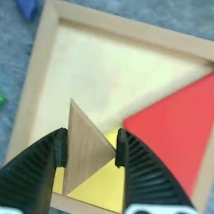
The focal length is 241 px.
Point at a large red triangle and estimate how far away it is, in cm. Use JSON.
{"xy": [181, 128], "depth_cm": 13.6}
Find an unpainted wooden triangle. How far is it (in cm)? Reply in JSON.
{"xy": [82, 149], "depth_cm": 11.4}
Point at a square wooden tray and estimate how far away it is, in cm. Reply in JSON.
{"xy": [36, 63], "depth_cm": 14.4}
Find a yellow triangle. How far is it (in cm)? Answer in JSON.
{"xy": [104, 186], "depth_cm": 14.1}
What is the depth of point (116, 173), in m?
0.140
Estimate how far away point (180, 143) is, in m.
0.136
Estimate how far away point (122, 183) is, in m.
0.140
